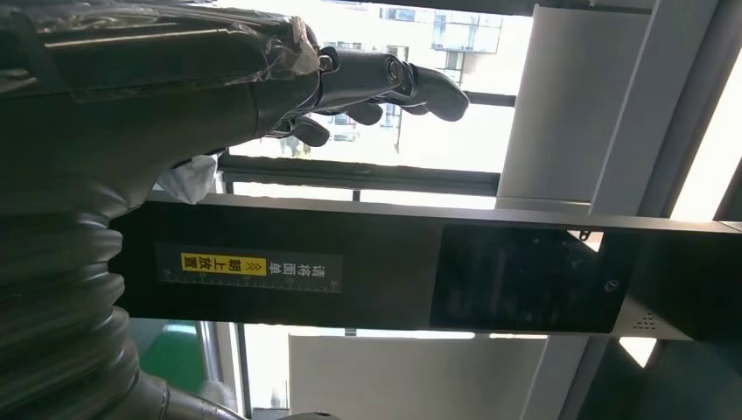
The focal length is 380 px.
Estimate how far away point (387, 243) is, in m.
0.417
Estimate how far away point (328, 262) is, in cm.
42.1
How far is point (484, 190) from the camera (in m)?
2.474
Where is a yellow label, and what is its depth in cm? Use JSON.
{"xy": [202, 262], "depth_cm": 41.7}
